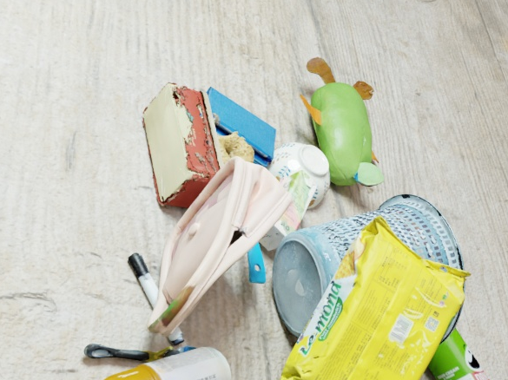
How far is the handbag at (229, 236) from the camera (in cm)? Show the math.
Opposite edges: (278, 179), (149, 328)
Actual size parallel to the image plane ≈ 23.7 cm
Size in the image = √((278 − 149)² + (328 − 179)²) = 197 px
Focal length ≈ 800 px
Depth = focal length × actual size / size in the image = 800 × 23.7 / 197 = 96.2 cm
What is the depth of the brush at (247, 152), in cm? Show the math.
Opposite edges: (231, 132), (264, 282)
Actual size parallel to the image plane ≈ 21.8 cm
Size in the image = √((264 − 231)² + (282 − 132)²) = 154 px
Depth = focal length × actual size / size in the image = 800 × 21.8 / 154 = 113.2 cm
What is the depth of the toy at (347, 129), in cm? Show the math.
Opposite edges: (323, 59), (338, 186)
Actual size parallel to the image plane ≈ 21.8 cm
Size in the image = √((338 − 323)² + (186 − 59)²) = 128 px
Depth = focal length × actual size / size in the image = 800 × 21.8 / 128 = 136.2 cm
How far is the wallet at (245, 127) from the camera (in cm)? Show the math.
Opposite edges: (208, 104), (274, 150)
Actual size parallel to the image plane ≈ 12.7 cm
Size in the image = √((274 − 208)² + (150 − 104)²) = 80 px
Depth = focal length × actual size / size in the image = 800 × 12.7 / 80 = 127.0 cm
